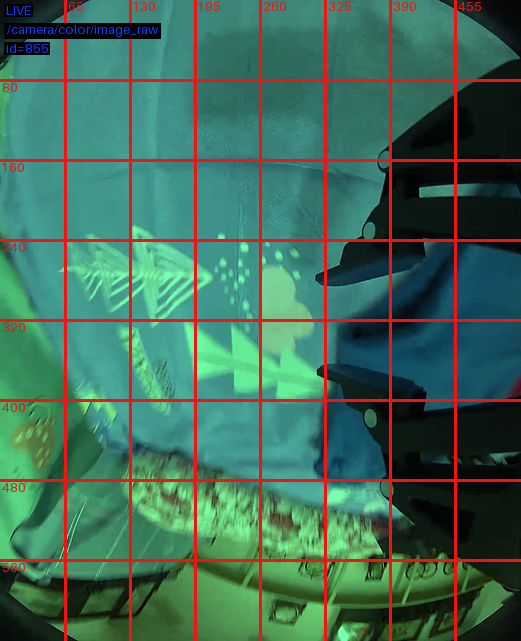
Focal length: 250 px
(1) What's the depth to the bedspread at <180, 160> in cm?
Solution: 14.2 cm
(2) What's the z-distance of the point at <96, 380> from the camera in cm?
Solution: 33.1 cm
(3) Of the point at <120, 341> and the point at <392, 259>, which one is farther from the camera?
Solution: The point at <120, 341>
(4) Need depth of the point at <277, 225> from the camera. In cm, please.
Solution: 16.2 cm
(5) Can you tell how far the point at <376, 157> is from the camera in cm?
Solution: 11.4 cm
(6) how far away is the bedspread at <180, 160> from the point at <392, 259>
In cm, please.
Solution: 15.8 cm
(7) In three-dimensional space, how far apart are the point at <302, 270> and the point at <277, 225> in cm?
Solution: 3.8 cm
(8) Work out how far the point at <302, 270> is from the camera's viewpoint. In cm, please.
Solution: 17.7 cm
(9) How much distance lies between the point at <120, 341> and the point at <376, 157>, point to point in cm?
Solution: 30.8 cm
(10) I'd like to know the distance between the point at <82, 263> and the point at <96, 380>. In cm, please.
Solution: 21.5 cm
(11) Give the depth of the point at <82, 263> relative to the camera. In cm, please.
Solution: 20.8 cm
